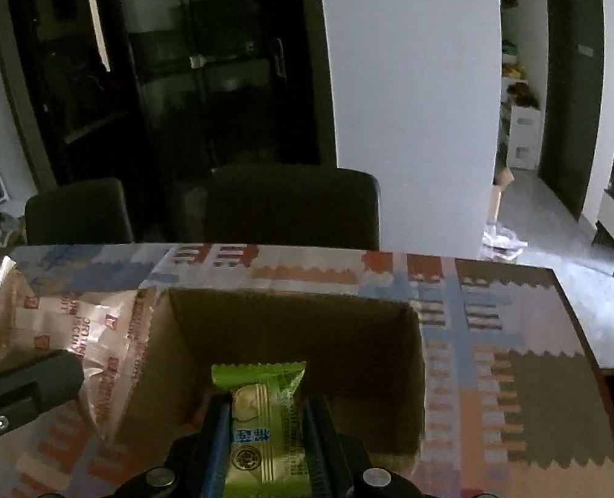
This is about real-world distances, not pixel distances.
distance point (514, 33) and point (68, 88)
386.1 cm
distance point (348, 41) and point (462, 489)
126.5 cm
distance point (368, 190) and point (112, 237)
62.0 cm
